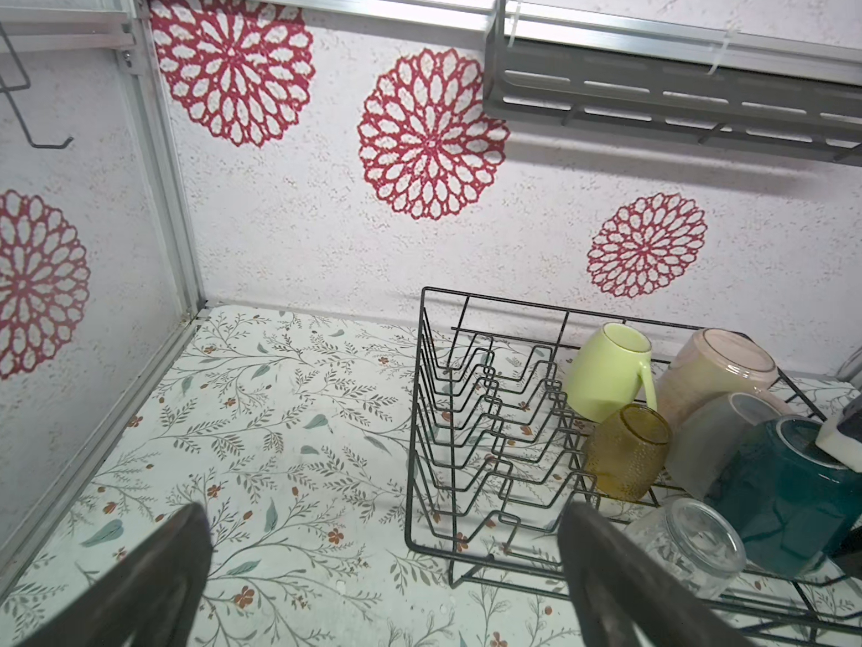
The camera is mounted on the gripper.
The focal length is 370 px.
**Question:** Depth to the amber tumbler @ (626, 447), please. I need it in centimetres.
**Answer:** 38.5 centimetres

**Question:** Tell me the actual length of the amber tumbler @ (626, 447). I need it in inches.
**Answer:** 3.9 inches

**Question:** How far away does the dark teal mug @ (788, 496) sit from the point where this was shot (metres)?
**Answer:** 0.305 metres

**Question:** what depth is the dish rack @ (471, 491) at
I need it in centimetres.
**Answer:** 42.5 centimetres

